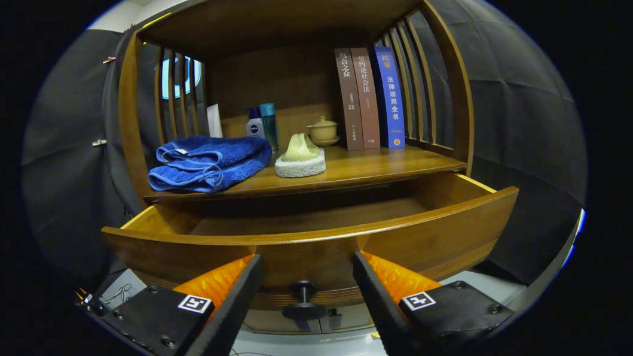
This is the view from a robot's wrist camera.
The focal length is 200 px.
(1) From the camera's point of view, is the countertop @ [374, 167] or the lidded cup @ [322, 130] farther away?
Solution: The lidded cup is the more distant one.
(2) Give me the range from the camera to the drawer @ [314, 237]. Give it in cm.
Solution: About 13.8 centimetres.
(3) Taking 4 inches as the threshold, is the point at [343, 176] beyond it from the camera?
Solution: yes
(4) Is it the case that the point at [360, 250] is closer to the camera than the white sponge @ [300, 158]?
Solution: yes
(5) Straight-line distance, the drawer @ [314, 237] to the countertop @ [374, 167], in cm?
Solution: My estimate is 17.4 centimetres.
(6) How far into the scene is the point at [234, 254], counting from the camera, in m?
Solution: It's about 0.135 metres away.
